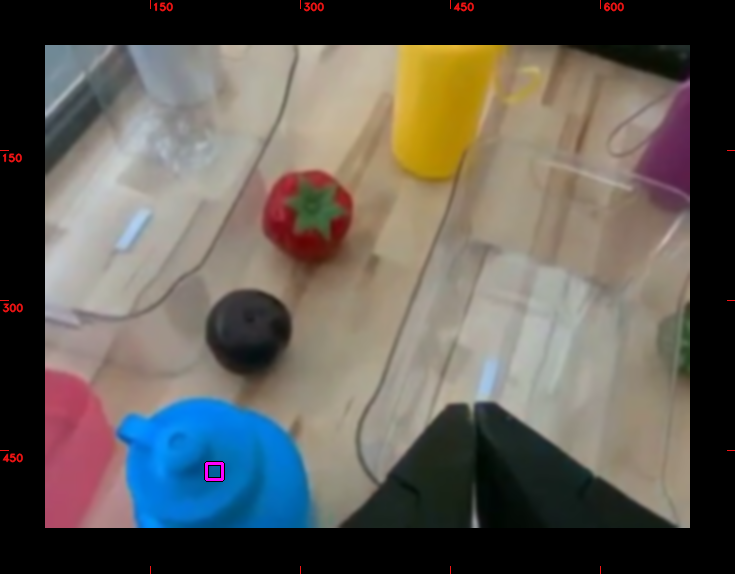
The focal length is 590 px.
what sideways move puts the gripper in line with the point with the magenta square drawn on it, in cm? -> Roughly 8 cm to the left for the point with the magenta square drawn on it.
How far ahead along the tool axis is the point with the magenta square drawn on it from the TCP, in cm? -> Around 8 cm to go.
